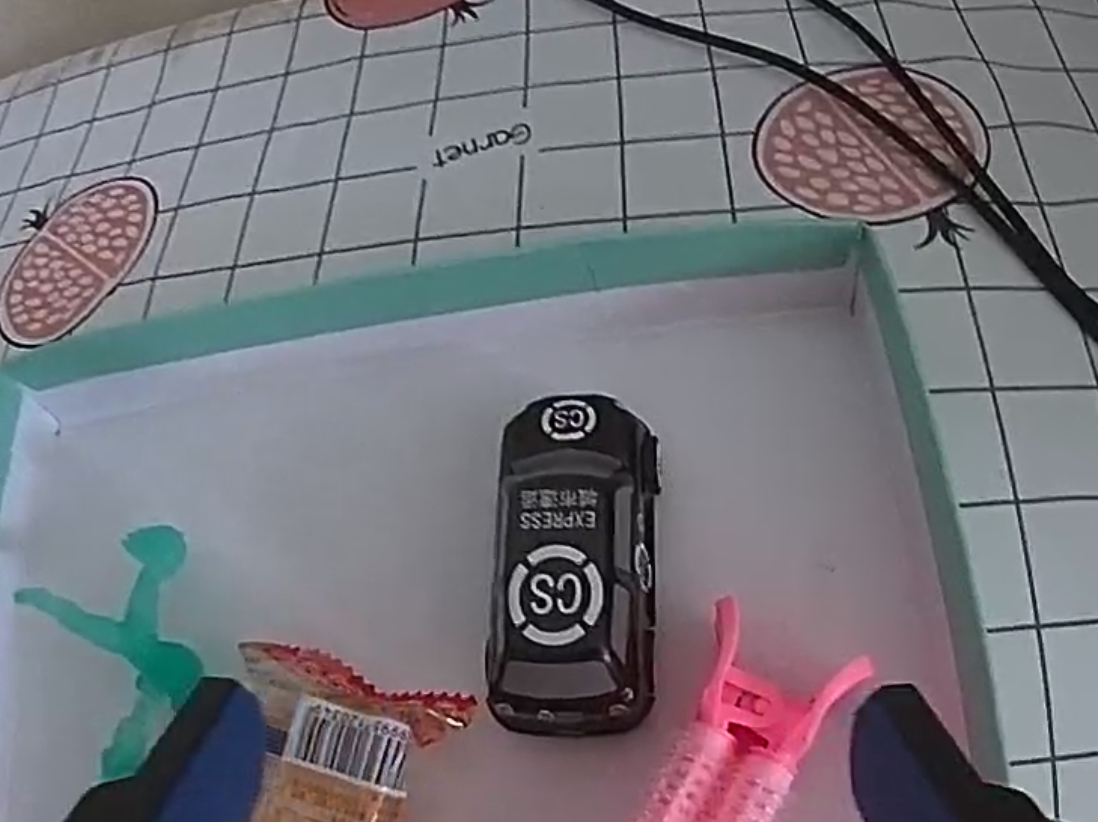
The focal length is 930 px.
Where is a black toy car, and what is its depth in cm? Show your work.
Location: (577, 461)
Edges: (568, 733), (577, 396)
Size in the image = sqrt((577 - 568)^2 + (733 - 396)^2) = 337 px
Real size ≈ 6.9 cm
Depth = focal length * real size / size in the image = 930 * 6.9 / 337 = 19.0 cm
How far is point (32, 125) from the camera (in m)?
0.317
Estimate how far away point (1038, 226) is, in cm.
21.3
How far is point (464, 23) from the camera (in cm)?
28.8
